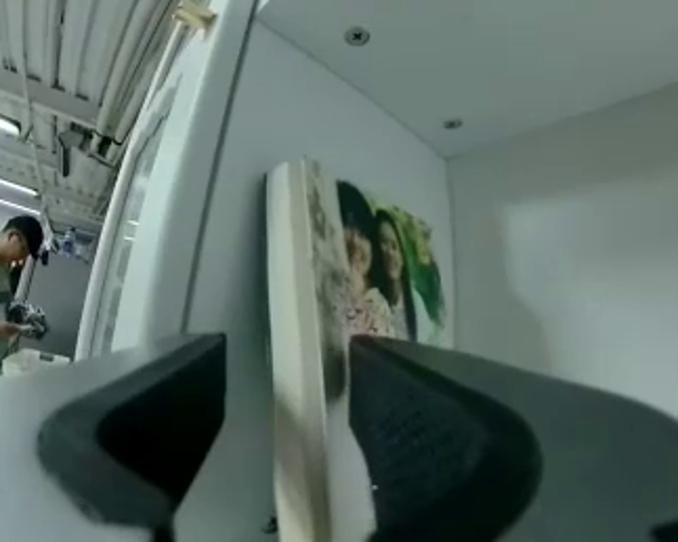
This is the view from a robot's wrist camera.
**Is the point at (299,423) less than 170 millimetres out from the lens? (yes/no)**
Yes.

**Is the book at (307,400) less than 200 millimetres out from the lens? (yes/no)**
Yes.

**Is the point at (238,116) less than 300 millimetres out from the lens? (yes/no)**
Yes.

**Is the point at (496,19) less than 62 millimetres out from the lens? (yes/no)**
No.

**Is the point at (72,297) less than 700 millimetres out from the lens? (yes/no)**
No.

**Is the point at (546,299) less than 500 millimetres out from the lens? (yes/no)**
Yes.

